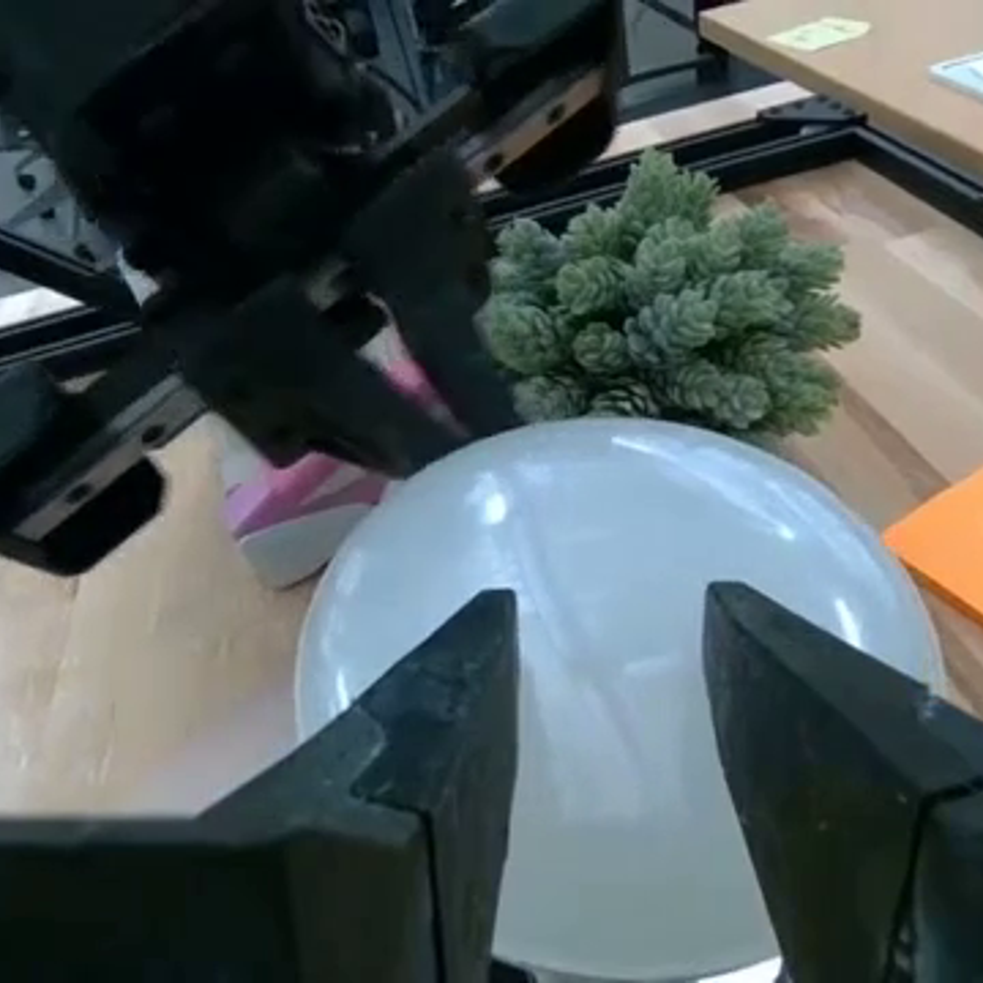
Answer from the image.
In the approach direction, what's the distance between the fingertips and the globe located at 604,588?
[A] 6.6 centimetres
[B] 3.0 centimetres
B
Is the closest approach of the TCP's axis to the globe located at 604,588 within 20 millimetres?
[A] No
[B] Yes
B
